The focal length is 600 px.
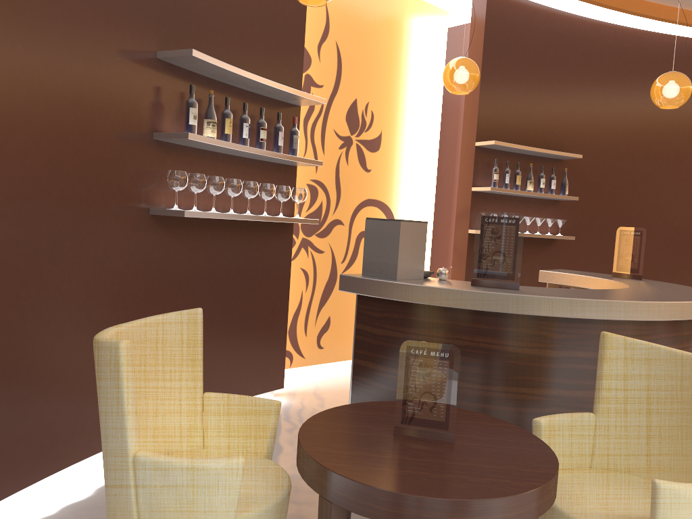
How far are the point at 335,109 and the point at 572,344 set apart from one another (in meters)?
3.46

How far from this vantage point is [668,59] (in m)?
6.92

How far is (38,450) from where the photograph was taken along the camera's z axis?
9.16 ft

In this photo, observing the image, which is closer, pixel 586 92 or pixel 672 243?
pixel 586 92

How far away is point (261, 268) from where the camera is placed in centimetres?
431

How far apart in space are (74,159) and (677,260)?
22.3 ft

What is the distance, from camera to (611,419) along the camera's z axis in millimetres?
2478

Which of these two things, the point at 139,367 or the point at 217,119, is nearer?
the point at 139,367

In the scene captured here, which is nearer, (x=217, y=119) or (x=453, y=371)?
(x=453, y=371)

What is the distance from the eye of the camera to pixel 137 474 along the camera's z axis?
178cm

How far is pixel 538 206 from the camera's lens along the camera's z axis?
6.47m

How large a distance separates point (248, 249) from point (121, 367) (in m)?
2.45

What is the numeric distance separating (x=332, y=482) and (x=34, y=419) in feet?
5.63

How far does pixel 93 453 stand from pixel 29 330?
0.84 metres

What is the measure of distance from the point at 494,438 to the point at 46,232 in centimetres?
212

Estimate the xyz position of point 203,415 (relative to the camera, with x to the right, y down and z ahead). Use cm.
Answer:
(-58, 63, 242)

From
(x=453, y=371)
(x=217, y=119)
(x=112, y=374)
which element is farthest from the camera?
(x=217, y=119)

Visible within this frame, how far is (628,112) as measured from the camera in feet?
22.4

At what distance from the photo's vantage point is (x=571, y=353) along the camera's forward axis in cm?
308

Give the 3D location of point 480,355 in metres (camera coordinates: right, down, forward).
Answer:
(0.70, 0.50, 3.12)

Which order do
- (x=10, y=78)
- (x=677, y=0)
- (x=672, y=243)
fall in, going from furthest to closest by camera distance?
(x=672, y=243)
(x=677, y=0)
(x=10, y=78)

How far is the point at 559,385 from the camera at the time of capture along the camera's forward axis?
3085 mm

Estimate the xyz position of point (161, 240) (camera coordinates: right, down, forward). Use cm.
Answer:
(-107, -11, 348)
